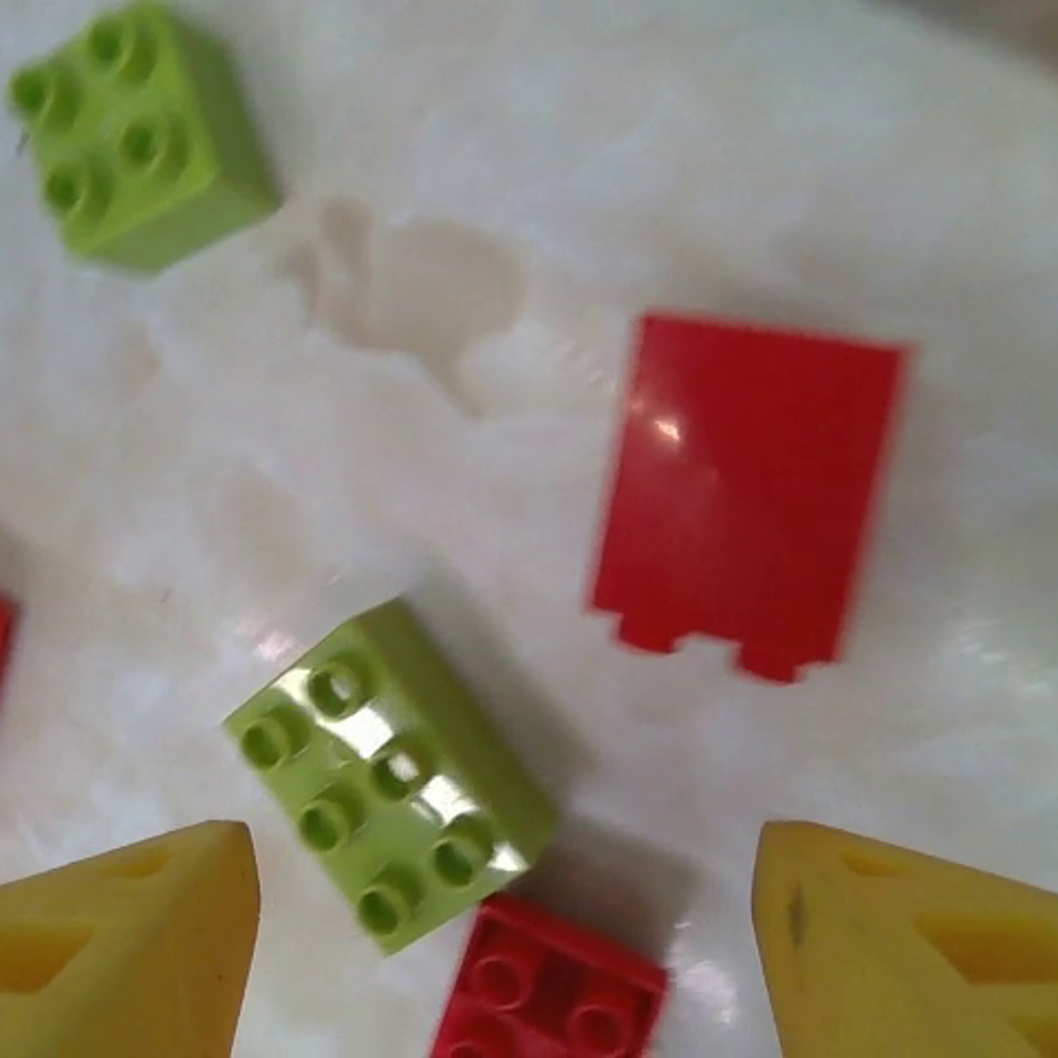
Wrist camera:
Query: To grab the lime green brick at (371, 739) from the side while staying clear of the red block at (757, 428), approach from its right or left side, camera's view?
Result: Left.
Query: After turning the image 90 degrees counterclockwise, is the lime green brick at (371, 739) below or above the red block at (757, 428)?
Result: Below.
